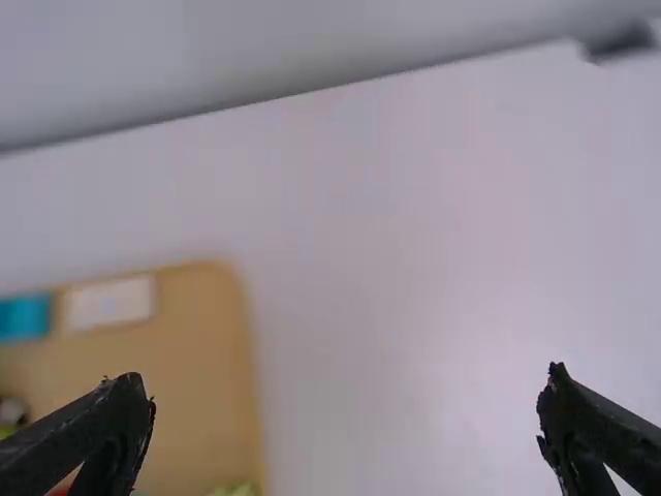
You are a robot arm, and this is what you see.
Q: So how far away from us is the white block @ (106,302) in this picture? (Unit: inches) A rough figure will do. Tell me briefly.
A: Looking through the camera, the white block @ (106,302) is about 12 inches away.
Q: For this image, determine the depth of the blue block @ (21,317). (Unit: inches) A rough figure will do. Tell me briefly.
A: Measured from the camera, the blue block @ (21,317) is 12 inches away.
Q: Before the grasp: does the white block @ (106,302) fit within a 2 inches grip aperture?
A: Yes
